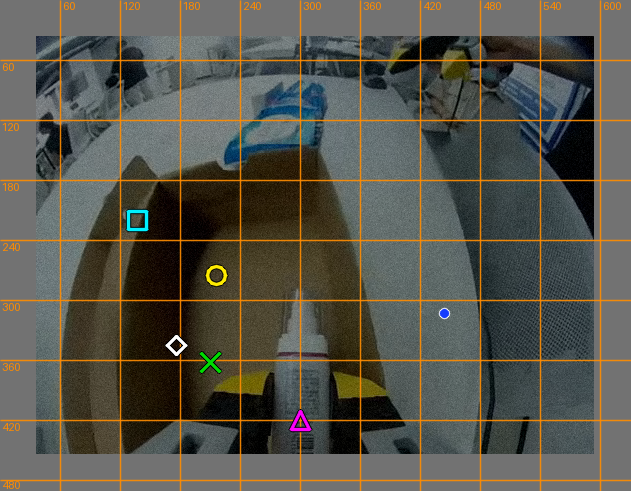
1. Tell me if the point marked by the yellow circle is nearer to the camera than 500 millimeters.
Yes.
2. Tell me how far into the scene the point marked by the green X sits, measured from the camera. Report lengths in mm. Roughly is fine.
The range from the camera to the point marked by the green X is 167 millimeters.
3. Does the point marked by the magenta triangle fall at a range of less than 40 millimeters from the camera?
No.
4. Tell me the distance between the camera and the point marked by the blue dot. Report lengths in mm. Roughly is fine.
Along the camera's viewing axis, the point marked by the blue dot is 206 millimeters out.
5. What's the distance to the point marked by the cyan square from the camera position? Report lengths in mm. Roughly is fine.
The photo places the point marked by the cyan square at a depth of 149 millimeters.
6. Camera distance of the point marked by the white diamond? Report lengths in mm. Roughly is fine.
The point marked by the white diamond lies at roughly 162 millimeters from the camera.
